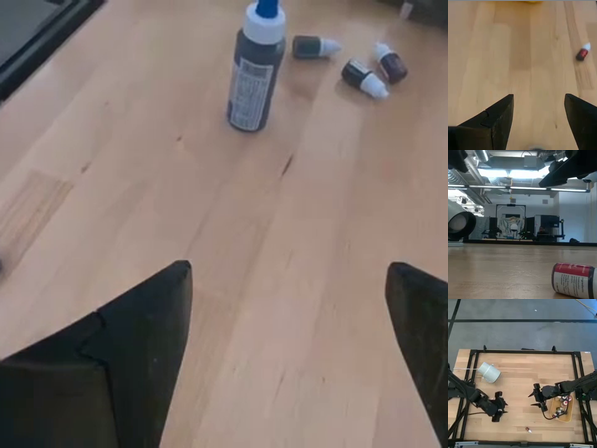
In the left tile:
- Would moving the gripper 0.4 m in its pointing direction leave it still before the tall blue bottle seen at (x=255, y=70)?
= no
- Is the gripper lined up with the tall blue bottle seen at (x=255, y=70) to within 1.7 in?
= no
